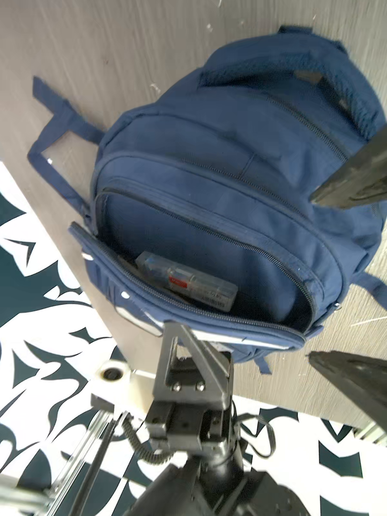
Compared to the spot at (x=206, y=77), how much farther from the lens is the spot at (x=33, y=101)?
0.134 m
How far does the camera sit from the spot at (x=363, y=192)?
0.080 m
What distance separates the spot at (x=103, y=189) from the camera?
0.196 m
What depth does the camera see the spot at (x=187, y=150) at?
0.175 m
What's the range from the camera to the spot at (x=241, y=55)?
0.179 m
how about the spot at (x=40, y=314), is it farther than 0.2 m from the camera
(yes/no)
yes
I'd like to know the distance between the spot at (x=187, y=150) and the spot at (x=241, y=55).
0.081 m
